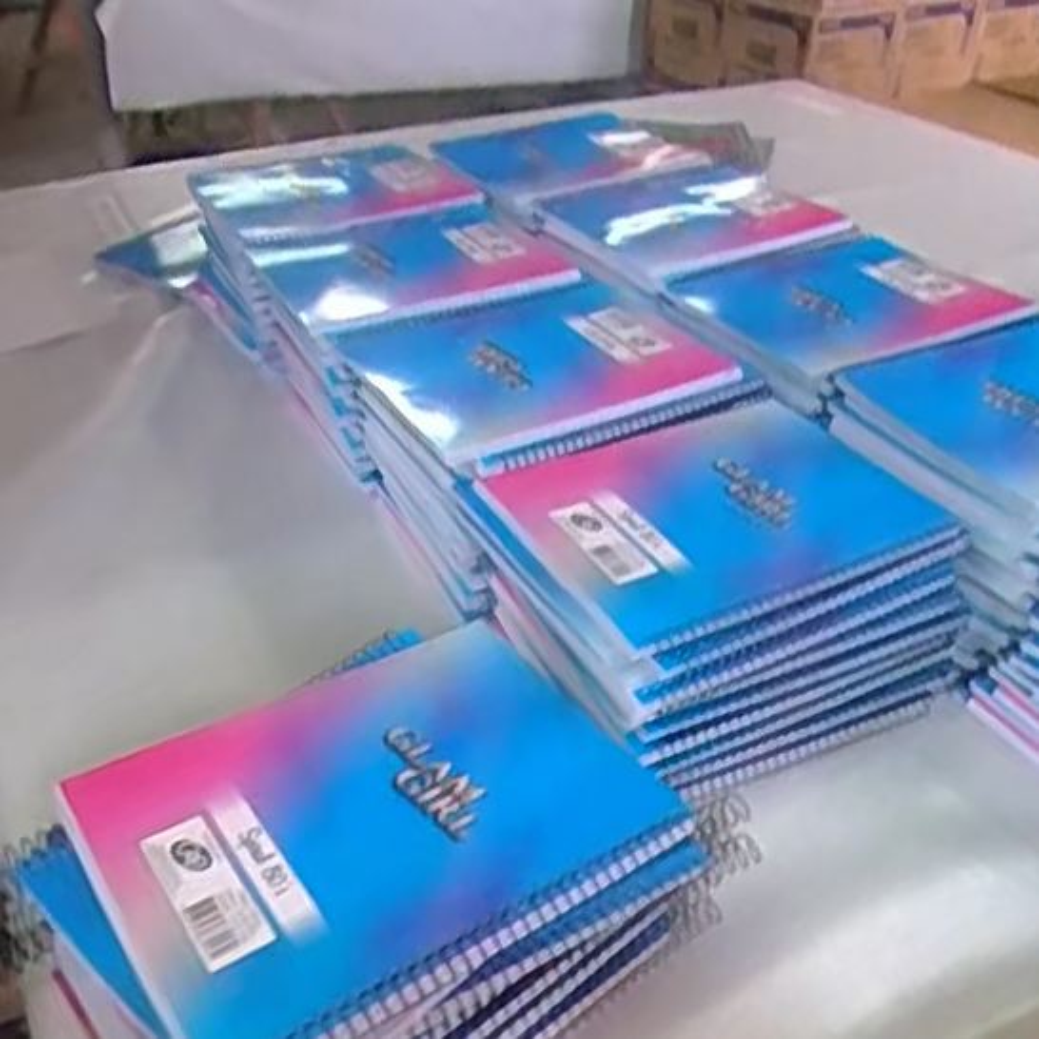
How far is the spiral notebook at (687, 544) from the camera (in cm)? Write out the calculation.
Opposite edges: (475, 485), (957, 534)
Physical size ≈ 24.5 cm
Size in pixels = √((957 - 475)² + (534 - 485)²) = 484 px
Focal length ≈ 1110 px
Depth = focal length × physical size / size in pixels = 1110 × 24.5 / 484 = 56.2 cm
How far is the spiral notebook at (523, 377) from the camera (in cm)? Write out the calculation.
Opposite edges: (335, 338), (762, 388)
Physical size ≈ 26.0 cm
Size in pixels = √((762 - 335)² + (388 - 338)²) = 430 px
Depth = focal length × physical size / size in pixels = 1110 × 26.0 / 430 = 67.1 cm
